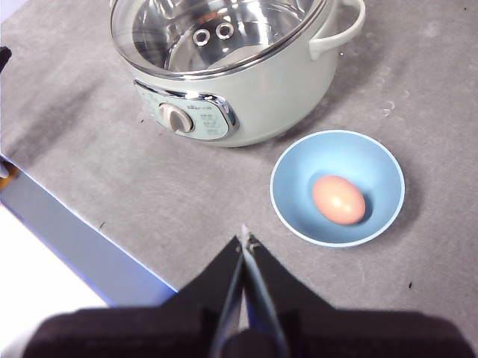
If this photo were flipped left to right, would the egg located at (337, 198) appear to the left or right of the lid located at (172, 39)? left
If I poke the egg located at (337, 198) on its left side, will it slide toward the centre of the photo? no
Is the blue bowl-shaped plate located at (347, 154) neither left of the centre nor in the exact middle of the photo? yes
Which of the lid located at (172, 39) or the egg located at (337, 198) would a wiper moving downward from the image's top border reach sooner? the lid
